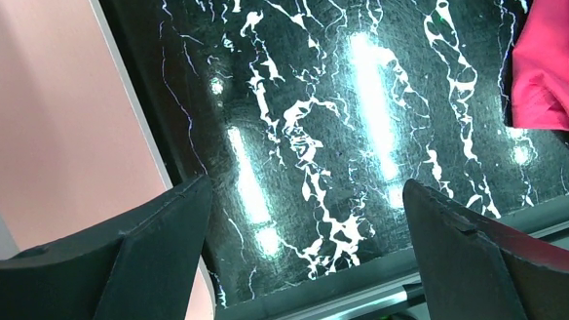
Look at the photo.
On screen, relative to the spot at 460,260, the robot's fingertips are higher.
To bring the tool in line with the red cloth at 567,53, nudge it right.
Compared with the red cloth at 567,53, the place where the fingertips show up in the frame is lower.
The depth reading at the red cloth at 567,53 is 12.2 in.
